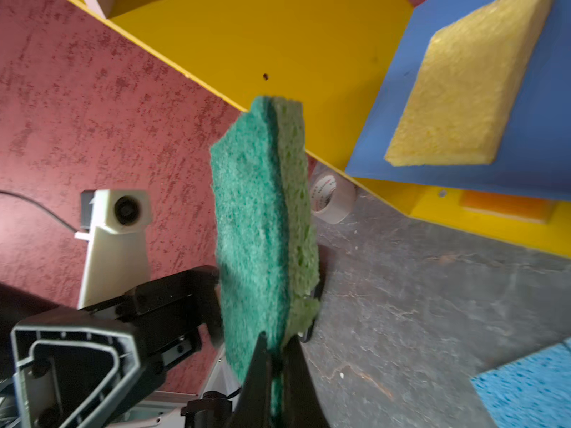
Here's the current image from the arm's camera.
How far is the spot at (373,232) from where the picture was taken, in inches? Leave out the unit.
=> 16.1
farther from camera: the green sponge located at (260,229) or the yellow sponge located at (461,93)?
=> yellow sponge
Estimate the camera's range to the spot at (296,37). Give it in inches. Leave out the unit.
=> 9.5
